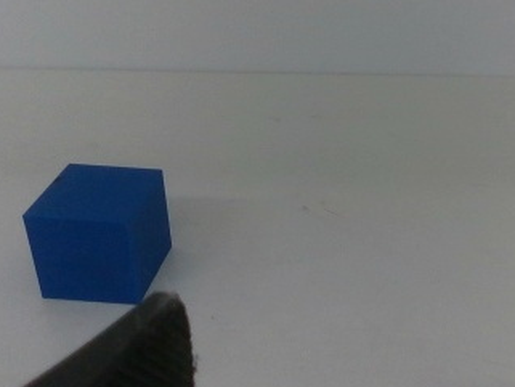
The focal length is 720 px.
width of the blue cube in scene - 0.074 metres
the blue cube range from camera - 0.348 metres
